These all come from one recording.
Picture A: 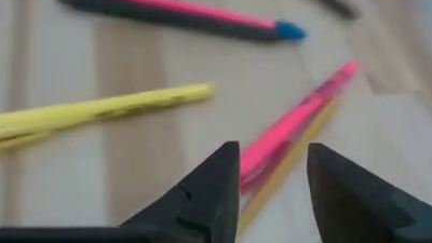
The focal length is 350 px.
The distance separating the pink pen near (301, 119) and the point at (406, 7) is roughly 17.8 cm.
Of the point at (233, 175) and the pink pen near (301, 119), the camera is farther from the pink pen near (301, 119).
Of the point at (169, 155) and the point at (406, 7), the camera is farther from the point at (406, 7).
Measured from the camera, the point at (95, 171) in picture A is 17.5 cm away.
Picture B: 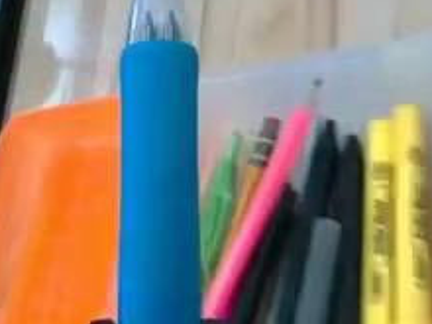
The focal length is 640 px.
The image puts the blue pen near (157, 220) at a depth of 9.5 cm.
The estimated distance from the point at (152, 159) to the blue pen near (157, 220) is 0.9 cm.
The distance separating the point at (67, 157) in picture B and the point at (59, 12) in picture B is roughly 13.8 cm.
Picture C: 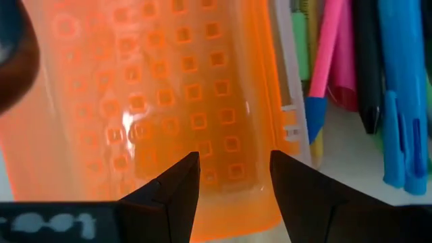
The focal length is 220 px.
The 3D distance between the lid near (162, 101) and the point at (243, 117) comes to 5.0 cm.
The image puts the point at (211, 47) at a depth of 12.8 cm.
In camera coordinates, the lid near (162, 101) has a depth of 13.4 cm.
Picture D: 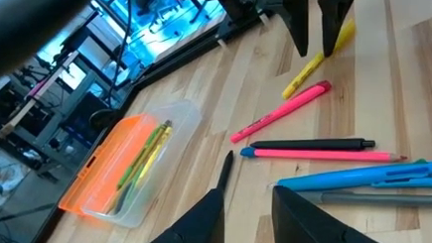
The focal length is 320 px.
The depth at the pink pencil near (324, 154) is 29.5 cm.
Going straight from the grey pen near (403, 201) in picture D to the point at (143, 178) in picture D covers 32.5 cm.
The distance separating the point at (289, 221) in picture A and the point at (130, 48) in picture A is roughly 13.4 cm.
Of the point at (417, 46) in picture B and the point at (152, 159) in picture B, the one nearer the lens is the point at (152, 159) in picture B.
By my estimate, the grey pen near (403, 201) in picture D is 21.7 cm from the camera.
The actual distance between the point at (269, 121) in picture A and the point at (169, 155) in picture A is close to 6.3 cm.
